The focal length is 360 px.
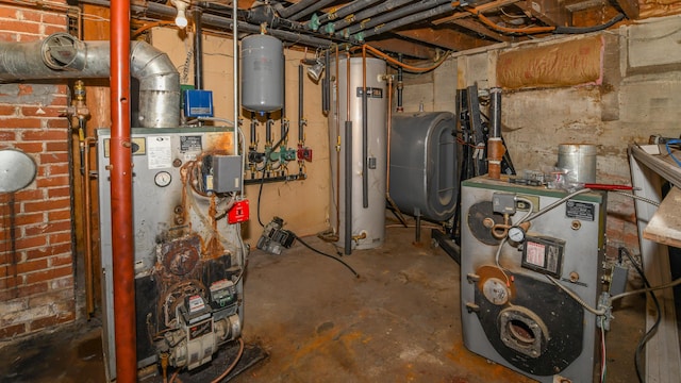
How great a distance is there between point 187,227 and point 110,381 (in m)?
0.81

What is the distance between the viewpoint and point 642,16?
271 cm

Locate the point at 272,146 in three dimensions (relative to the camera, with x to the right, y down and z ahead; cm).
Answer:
(-69, -46, 366)

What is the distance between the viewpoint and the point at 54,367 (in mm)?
1879

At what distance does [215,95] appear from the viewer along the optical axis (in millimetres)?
3299

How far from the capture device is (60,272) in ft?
7.16

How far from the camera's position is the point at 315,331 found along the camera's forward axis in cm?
225

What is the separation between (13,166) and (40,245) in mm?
476

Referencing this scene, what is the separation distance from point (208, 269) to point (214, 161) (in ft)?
1.89

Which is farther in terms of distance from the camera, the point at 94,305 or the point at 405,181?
the point at 405,181

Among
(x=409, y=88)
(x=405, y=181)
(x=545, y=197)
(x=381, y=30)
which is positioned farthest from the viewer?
(x=409, y=88)

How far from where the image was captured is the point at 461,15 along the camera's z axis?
2.75 meters

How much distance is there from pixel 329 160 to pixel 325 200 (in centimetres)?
48

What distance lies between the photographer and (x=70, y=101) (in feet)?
7.26

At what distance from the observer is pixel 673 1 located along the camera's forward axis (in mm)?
2572

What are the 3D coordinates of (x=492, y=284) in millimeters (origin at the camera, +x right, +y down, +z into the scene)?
(774, 475, 1823)

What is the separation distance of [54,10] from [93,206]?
123 centimetres

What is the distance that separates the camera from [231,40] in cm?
338

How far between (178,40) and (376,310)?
2.71m

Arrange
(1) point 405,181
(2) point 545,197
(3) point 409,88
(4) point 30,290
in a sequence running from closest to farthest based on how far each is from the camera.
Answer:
(2) point 545,197, (4) point 30,290, (1) point 405,181, (3) point 409,88

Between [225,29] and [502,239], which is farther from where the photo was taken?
[225,29]

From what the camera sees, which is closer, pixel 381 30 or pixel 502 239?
pixel 502 239

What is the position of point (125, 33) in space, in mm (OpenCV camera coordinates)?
(-823, -604, 1364)
